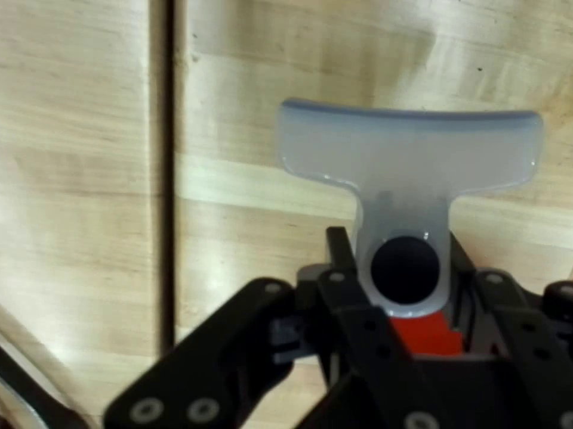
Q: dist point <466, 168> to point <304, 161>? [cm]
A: 5.5 cm.
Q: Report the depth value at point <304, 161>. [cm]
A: 15.1 cm.
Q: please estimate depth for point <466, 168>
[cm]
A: 14.4 cm.
